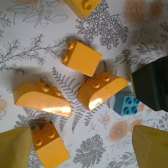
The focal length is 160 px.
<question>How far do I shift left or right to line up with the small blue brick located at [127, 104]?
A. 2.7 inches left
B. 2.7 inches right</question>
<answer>B</answer>
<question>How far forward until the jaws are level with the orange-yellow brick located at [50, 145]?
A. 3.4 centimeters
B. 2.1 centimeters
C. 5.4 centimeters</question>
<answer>C</answer>
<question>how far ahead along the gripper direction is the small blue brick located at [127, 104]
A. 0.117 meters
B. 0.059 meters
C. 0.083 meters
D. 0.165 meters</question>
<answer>A</answer>
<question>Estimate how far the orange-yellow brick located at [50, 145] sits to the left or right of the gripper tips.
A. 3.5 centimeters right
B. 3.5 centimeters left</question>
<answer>B</answer>
